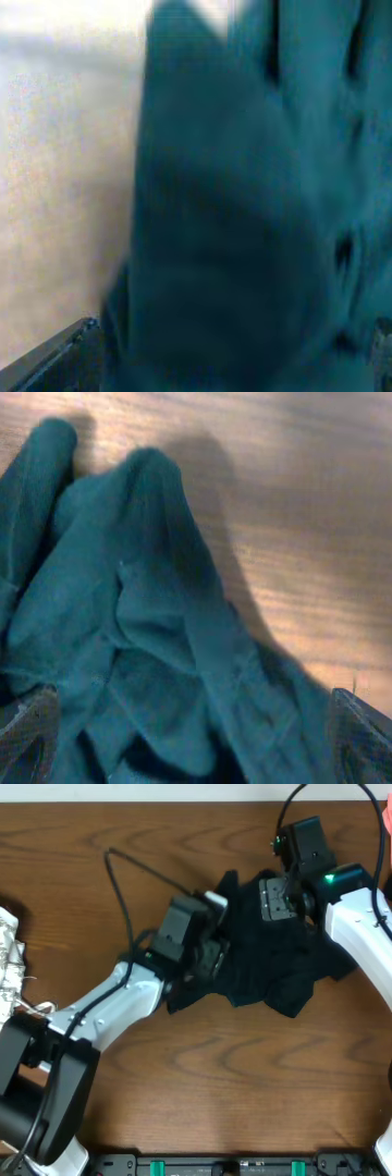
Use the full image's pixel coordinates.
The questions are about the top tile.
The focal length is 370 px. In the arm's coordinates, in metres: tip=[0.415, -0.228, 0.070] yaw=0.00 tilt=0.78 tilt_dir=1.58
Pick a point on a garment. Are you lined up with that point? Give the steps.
Garment: at (239, 229)
Where the gripper would land if it went straight down: (228, 334)
Gap right in the image ≈ 0.004 m
Gap up in the image ≈ 0.050 m
Image right, in the arm's axes = (cos(yaw), sin(yaw)) = (cos(0.00), sin(0.00)) = (1.000, 0.000)
Image up, in the arm's axes = (-sin(yaw), cos(yaw)) = (0.000, 1.000)
Move = gap right * image right + gap up * image up = 0.004 * (1.000, 0.000) + 0.050 * (0.000, 1.000) = (0.004, 0.050) m
Goal = tip + move = (0.415, -0.228) + (0.004, 0.050) = (0.419, -0.178) m
Length of the move = sqrt(0.004^2 + 0.050^2) = 0.050 m
Lined up (within 0.02 m)? 0.050 >= 0.02, so no
